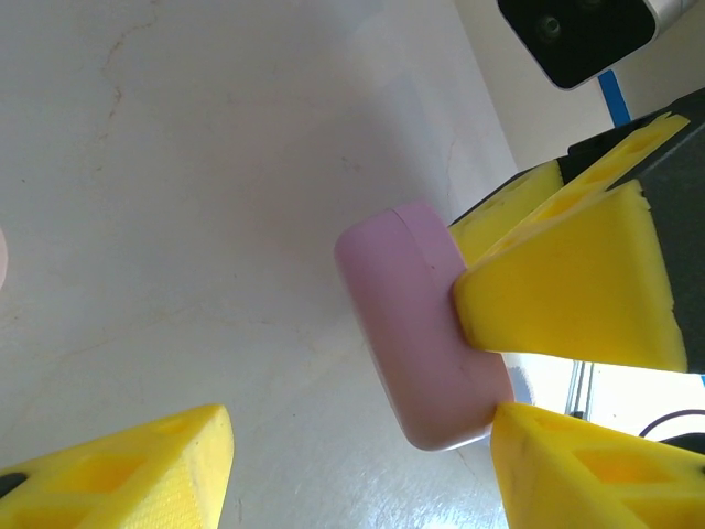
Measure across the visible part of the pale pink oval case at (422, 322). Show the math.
Actual size ≈ 5.5 cm
Endpoints: (379, 213), (470, 440)
Apparent size = √((470 − 379)² + (440 − 213)²) = 245 px
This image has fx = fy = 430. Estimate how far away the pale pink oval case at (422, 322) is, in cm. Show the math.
Distance from the camera = focal length × actual size / apparent size = 430 × 5.5 / 245 = 9.7 cm
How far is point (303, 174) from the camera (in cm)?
22.0
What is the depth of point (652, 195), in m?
0.077
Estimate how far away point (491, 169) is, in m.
0.502
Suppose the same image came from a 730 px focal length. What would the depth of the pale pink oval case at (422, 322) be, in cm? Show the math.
Distance from the camera = focal length × actual size / apparent size = 730 × 5.5 / 245 = 16.4 cm
